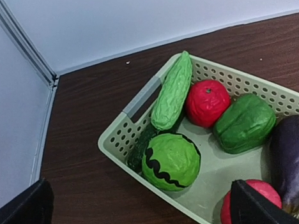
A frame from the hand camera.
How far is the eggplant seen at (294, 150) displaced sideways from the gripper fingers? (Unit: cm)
Right 19.0 centimeters
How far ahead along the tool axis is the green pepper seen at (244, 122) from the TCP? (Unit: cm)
Around 15.6 centimeters
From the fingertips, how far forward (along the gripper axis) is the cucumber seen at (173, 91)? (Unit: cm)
Around 21.9 centimeters
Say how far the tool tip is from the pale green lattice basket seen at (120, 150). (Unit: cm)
Around 23.7 centimeters
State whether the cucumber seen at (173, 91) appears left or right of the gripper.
Right
